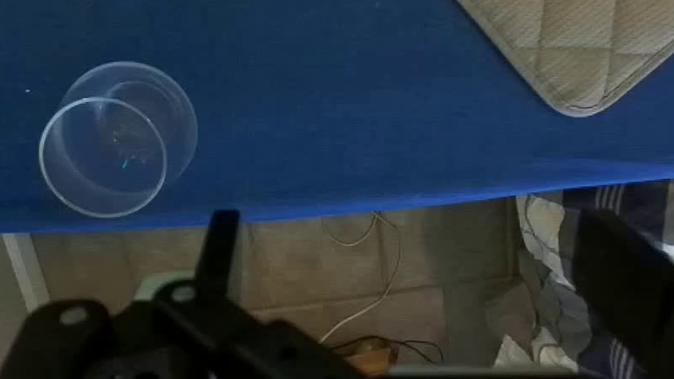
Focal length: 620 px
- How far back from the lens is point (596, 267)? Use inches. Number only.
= 6.1
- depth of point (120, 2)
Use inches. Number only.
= 16.4
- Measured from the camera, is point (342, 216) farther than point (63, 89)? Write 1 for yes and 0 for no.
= 1
